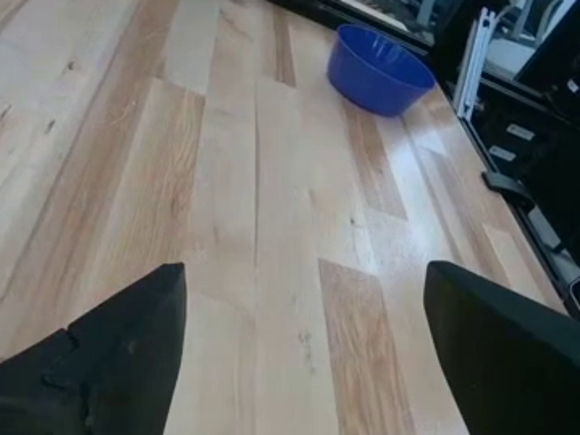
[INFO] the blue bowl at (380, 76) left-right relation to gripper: Right.
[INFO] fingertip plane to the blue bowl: 43.3 cm.
